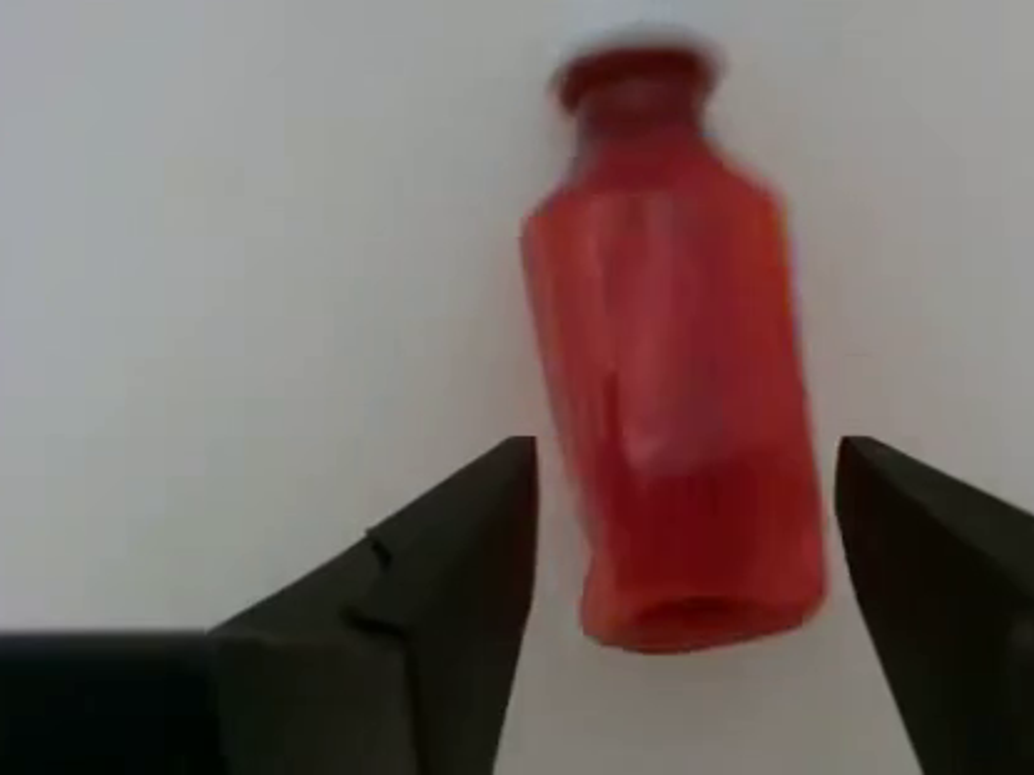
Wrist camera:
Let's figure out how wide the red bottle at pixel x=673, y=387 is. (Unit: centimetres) approximately 3.5 centimetres
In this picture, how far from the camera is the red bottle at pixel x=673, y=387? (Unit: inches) approximately 4.0 inches
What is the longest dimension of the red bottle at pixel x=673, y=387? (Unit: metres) approximately 0.089 metres
